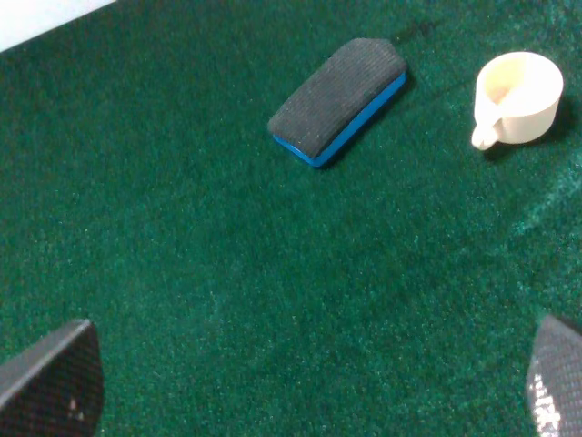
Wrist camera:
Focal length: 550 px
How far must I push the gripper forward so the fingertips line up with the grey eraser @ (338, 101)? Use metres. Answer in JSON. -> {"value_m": 0.308}
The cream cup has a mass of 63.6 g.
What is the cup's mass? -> 63.6 g
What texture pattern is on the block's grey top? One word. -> Ribbed
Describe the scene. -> A dark green, felt-like surface holds a grey and blue eraser-like block and a small cream cup with a handle. Parts of two gripper fingers show at the lower left and lower right corners. A white area is visible in the upper left corner.
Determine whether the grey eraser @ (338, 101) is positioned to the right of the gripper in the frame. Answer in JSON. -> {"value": true}
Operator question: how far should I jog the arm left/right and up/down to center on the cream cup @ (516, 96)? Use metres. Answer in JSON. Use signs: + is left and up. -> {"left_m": -0.153, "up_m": 0.003}
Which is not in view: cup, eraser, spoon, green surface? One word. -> Spoon
